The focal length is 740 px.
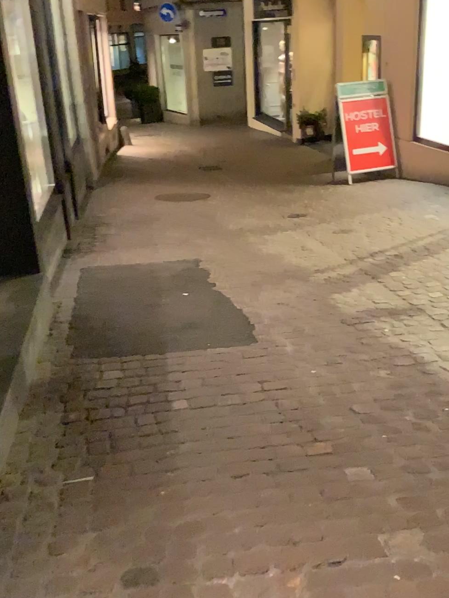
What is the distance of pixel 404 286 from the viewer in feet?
15.5

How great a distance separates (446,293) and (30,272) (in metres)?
2.56

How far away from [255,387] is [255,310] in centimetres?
114

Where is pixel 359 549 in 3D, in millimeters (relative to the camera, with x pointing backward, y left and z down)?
(-2120, -396, 734)

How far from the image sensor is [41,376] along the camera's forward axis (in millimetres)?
3505

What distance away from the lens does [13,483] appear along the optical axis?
8.42 feet

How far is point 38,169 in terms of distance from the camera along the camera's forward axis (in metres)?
5.01

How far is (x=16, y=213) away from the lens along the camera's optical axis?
14.5 feet

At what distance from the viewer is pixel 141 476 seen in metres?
2.59

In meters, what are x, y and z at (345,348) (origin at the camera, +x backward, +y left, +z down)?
(-3.72, -0.62, 0.25)

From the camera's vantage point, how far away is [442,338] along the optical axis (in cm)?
380

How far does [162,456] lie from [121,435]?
26 centimetres

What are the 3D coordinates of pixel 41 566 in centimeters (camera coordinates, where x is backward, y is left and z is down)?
(-208, 53, 77)

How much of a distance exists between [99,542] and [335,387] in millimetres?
1433

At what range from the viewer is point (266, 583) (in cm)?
198

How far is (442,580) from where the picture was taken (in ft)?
6.45

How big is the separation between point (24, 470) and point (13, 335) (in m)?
1.10

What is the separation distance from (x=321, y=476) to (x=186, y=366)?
1225 millimetres
